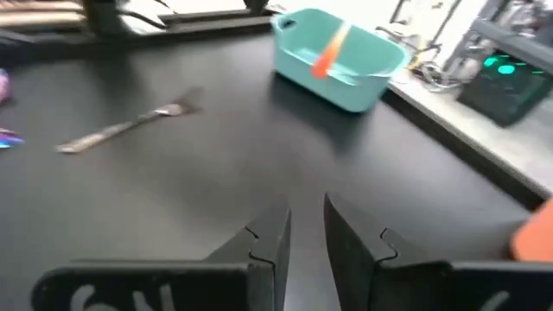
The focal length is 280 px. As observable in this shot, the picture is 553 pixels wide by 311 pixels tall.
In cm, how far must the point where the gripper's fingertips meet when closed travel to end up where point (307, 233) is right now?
18.4

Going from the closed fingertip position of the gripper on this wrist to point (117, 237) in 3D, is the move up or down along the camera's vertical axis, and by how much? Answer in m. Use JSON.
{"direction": "down", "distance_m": 0.051}

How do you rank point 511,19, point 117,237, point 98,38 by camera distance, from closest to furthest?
point 117,237 → point 98,38 → point 511,19

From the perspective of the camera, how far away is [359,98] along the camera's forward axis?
1.341 feet

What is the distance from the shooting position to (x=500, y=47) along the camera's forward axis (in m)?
2.200

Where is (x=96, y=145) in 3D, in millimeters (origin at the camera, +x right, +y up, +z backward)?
(-201, 12, -302)

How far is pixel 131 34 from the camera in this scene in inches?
17.15

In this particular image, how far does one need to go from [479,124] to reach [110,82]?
100.44 inches

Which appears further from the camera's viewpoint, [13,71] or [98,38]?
[98,38]

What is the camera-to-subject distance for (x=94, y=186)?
10.61 inches

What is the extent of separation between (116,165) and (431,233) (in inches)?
13.86

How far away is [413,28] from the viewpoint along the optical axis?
306.6cm

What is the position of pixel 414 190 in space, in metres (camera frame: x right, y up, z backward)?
(0.171, -0.043, -0.358)

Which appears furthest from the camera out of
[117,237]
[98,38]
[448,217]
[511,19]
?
[511,19]

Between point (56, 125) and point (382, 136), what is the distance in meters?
0.420

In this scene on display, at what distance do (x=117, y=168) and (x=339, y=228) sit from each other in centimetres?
27.8

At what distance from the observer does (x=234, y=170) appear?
0.318 meters

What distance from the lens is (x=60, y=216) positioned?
0.243 meters

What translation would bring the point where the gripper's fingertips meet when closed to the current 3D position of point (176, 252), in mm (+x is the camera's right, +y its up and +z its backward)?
(-101, -65, -133)

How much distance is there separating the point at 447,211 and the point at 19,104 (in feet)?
1.715

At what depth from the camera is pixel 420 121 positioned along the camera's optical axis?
0.468 meters

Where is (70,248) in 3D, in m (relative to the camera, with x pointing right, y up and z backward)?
(-0.173, -0.075, -0.227)

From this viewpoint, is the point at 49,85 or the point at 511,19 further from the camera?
the point at 511,19

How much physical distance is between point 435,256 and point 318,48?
1.330ft

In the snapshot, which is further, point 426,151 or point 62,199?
point 426,151

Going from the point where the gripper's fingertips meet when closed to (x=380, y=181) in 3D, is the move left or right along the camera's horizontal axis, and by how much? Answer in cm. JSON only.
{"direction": "right", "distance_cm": 11.6}

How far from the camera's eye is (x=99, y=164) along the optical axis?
0.942 feet
